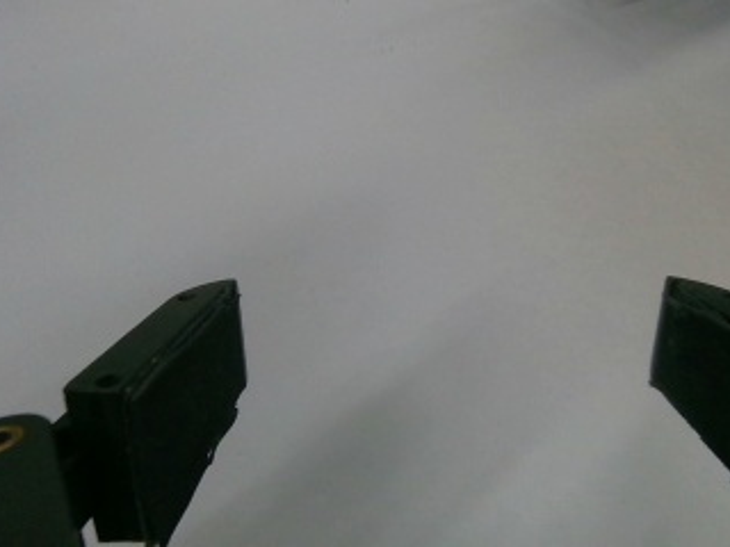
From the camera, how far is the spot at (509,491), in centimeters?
About 13.3 centimeters.
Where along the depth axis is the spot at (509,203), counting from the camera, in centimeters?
About 20.3 centimeters.
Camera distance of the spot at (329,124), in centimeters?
About 23.0 centimeters.
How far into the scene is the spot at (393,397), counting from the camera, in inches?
About 5.9 inches.
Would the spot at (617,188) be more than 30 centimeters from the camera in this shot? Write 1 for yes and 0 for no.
0
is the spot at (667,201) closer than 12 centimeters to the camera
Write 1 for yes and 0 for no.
0
